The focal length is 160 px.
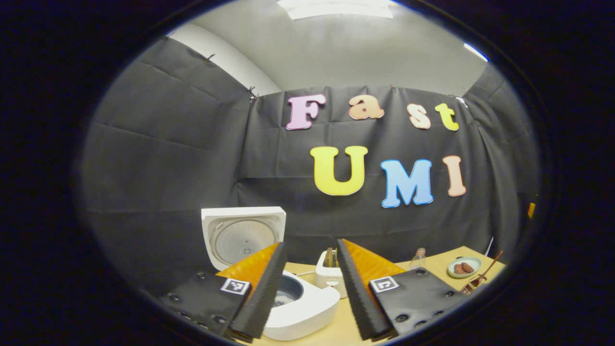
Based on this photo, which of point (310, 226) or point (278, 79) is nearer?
point (310, 226)

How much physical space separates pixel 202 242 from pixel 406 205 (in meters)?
1.239

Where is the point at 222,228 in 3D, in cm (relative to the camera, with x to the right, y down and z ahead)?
(-24.3, 17.2, 35.9)

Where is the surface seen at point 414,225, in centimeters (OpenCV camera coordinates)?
(62.4, 33.7, 70.2)

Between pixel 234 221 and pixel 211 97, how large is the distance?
1.006m

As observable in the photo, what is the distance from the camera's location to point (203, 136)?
782mm

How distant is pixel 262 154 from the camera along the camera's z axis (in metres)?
1.055

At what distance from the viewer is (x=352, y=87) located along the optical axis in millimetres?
1012

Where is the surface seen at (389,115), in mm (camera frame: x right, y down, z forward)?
(554, -464, 873)

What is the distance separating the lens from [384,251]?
0.735m

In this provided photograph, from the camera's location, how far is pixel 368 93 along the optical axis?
0.962 metres

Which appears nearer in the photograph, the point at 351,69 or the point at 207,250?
the point at 207,250

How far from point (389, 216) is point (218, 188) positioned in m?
1.080

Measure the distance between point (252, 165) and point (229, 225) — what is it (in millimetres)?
741

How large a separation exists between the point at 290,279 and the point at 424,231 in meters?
0.804

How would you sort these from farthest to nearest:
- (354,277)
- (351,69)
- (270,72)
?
(270,72)
(351,69)
(354,277)

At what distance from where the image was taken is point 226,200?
0.931 metres

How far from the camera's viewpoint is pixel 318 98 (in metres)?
1.059

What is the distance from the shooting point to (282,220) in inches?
18.93

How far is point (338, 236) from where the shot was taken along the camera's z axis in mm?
829

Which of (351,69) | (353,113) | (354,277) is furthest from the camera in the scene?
(351,69)

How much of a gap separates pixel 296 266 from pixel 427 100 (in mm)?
1622

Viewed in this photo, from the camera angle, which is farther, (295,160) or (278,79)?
(278,79)
